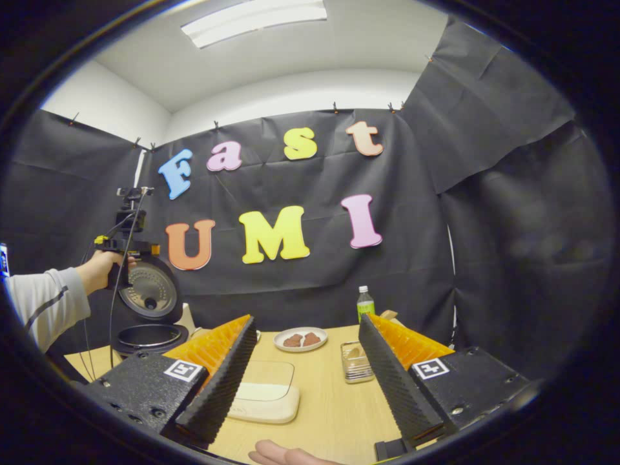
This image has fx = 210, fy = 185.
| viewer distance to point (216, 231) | 1.01 metres. |
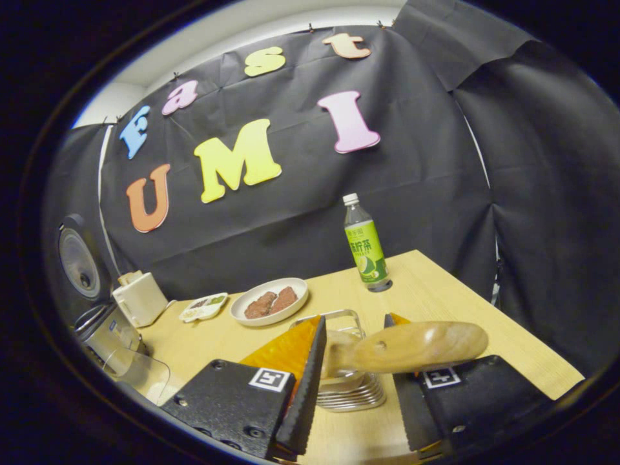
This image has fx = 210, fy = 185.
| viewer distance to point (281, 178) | 0.71 metres. |
